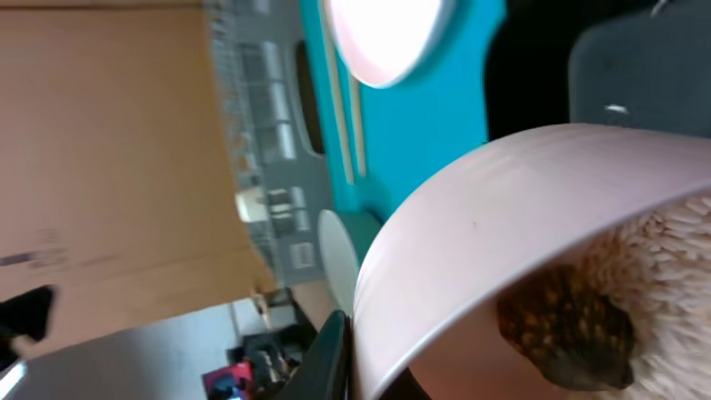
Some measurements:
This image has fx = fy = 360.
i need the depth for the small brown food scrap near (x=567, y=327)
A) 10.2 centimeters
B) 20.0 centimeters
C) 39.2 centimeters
A) 10.2 centimeters
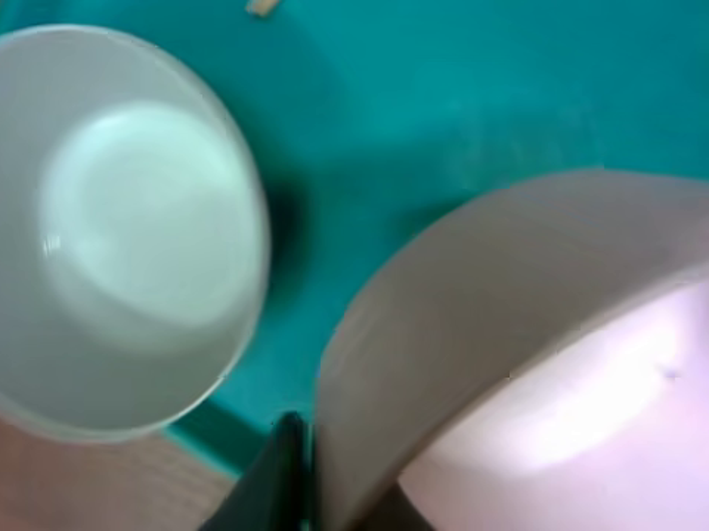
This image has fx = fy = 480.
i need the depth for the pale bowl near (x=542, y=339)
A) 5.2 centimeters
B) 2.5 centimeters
A) 5.2 centimeters
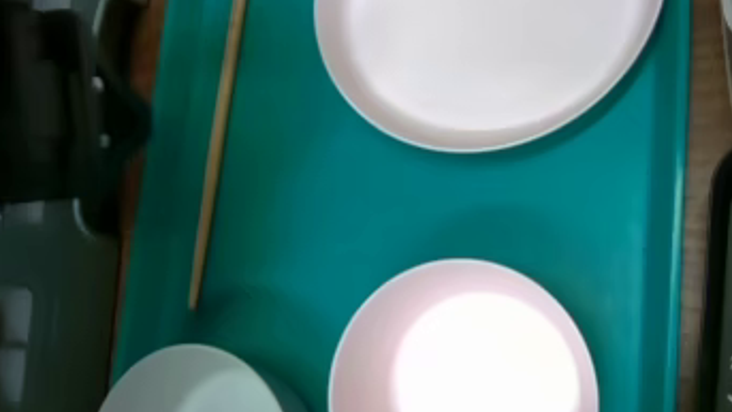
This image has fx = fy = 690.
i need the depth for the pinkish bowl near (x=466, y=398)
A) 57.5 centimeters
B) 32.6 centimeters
B) 32.6 centimeters
